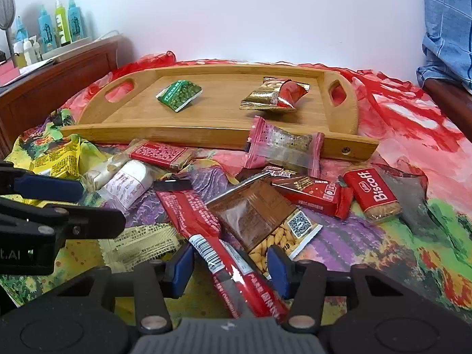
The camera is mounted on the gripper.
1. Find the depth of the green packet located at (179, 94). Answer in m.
0.310
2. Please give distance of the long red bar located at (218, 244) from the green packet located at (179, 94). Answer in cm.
23.8
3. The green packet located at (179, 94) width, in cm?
4.8
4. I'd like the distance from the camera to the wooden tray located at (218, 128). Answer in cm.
23.3
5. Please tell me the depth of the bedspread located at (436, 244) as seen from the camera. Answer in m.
0.150
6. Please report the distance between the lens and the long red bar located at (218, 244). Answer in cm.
13.7
